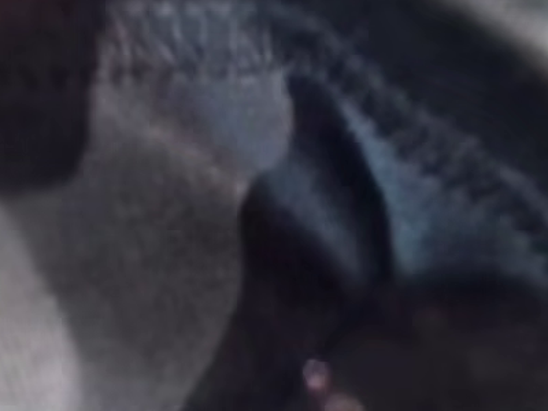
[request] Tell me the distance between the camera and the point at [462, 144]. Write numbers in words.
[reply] seven centimetres
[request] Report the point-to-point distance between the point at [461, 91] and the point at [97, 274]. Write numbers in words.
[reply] seven centimetres
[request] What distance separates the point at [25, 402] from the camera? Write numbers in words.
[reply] eight centimetres
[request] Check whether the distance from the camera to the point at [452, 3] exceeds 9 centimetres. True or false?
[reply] false
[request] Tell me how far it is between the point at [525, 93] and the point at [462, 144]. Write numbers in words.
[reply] one centimetre
